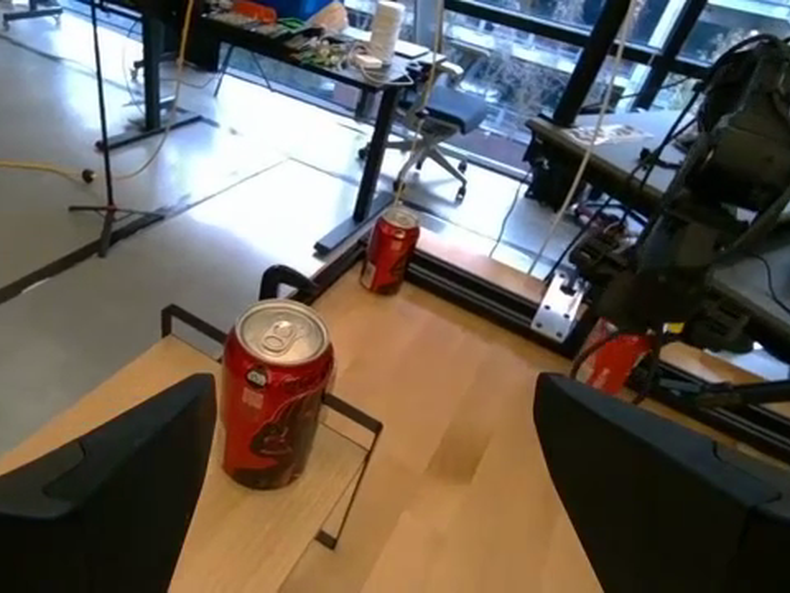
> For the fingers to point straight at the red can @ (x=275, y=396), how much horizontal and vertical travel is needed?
Left 36 mm; down 97 mm.
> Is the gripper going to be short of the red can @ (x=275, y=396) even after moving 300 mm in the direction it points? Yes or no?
No.
